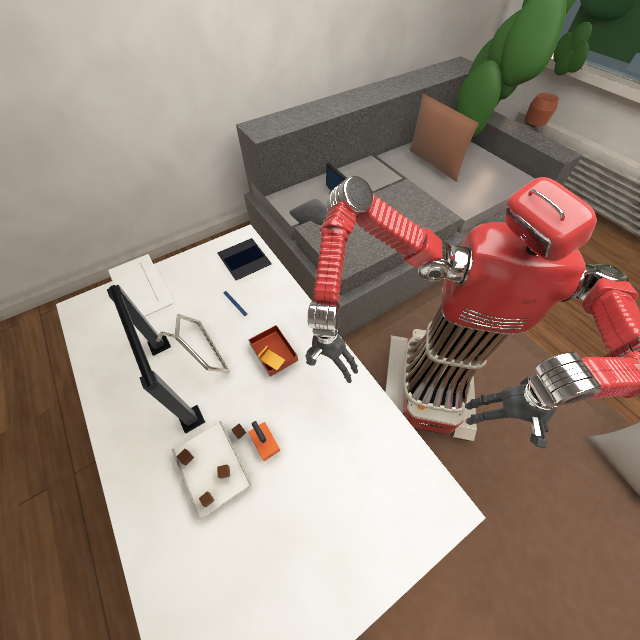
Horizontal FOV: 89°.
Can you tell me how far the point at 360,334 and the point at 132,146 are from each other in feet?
5.970

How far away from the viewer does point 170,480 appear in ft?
3.246

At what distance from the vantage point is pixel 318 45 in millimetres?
2169

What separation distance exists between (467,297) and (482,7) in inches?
120.08

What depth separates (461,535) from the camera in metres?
0.909

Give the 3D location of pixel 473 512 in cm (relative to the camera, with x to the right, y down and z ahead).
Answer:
(44.1, 55.3, 93.9)

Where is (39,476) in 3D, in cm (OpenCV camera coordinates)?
(-145.2, 81.0, 169.2)

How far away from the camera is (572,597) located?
139.5 centimetres

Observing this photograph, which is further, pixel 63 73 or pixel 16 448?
pixel 16 448

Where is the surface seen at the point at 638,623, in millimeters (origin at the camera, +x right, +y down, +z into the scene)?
(1314, 1252, 1348)

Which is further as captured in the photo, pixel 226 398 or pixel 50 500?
pixel 50 500

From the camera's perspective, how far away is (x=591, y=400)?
1877 millimetres

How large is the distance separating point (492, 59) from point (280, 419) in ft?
8.167

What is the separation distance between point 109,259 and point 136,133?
0.930 meters

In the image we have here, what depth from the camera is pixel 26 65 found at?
4.998 ft

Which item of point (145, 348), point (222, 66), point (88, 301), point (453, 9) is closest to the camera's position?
point (145, 348)

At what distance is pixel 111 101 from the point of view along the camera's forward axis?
1.784 m

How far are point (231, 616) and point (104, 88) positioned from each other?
2356mm

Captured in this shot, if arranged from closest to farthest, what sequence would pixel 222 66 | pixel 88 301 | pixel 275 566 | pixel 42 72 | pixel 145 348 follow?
pixel 275 566 < pixel 145 348 < pixel 88 301 < pixel 42 72 < pixel 222 66

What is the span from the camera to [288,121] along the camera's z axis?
202.3 centimetres

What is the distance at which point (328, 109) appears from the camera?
6.913ft

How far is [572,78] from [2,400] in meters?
4.610

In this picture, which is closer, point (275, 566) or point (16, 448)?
point (275, 566)
